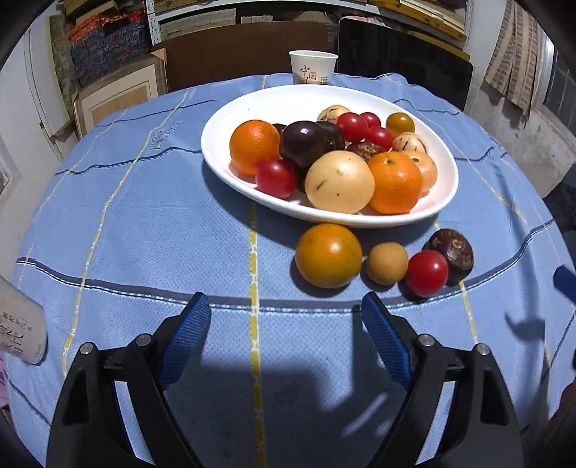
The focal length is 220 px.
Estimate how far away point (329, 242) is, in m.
0.112
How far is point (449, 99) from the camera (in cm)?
93.7
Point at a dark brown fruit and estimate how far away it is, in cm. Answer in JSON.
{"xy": [451, 250], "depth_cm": 12.3}
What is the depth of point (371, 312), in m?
0.099
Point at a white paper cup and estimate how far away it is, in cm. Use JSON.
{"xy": [312, 67], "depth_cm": 23.9}
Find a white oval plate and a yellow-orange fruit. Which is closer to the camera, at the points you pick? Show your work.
White oval plate: at (273, 104), depth ≈ 24.9 cm
Yellow-orange fruit: at (328, 255), depth ≈ 11.0 cm
Compare the depths: 11.0 < 24.9
Closer to the camera: yellow-orange fruit
